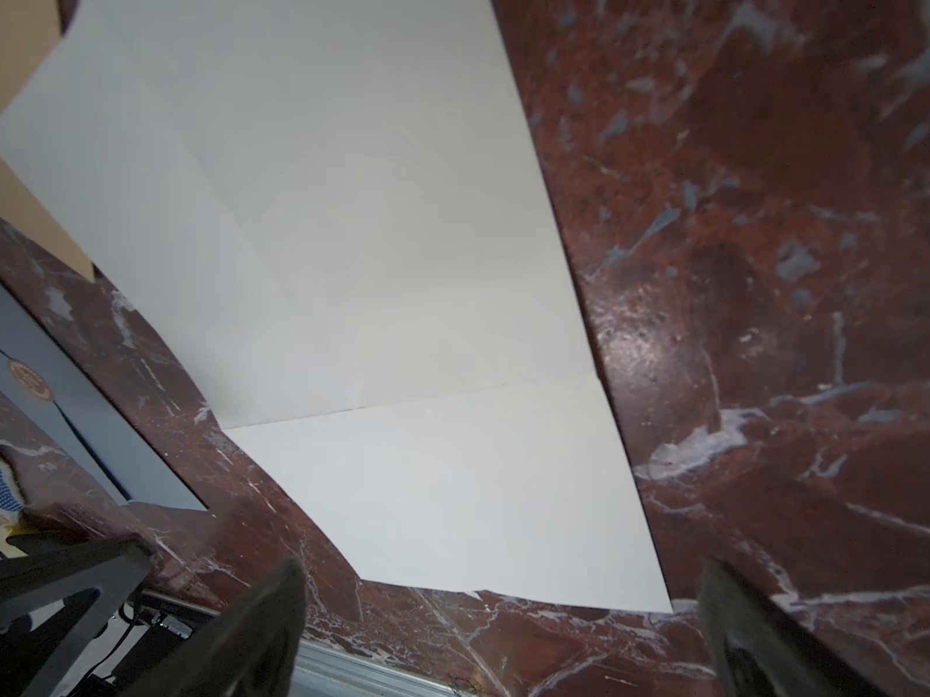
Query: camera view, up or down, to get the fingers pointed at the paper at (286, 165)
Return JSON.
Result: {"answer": "up"}
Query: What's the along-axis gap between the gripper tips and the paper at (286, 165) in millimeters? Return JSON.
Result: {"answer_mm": 62}
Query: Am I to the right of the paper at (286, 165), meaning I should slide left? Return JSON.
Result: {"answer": true}
